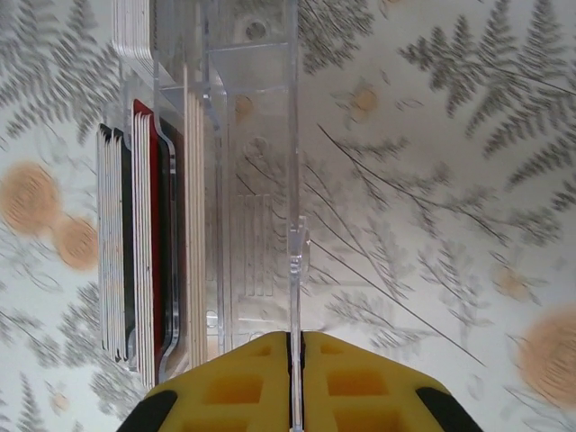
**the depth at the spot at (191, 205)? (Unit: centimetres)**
10 cm or so.

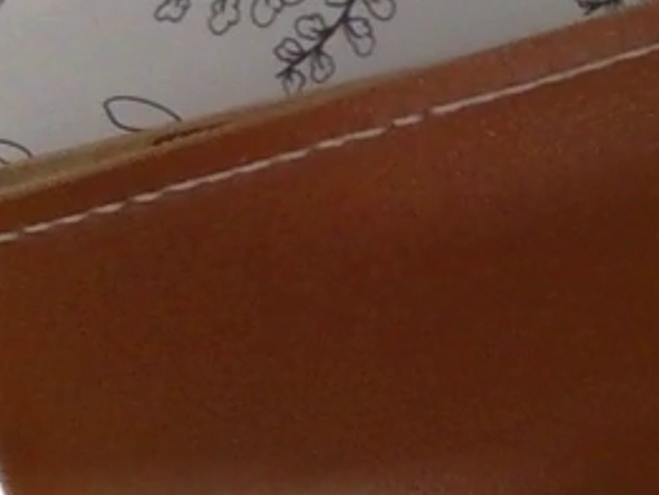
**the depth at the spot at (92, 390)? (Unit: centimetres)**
8 cm or so.

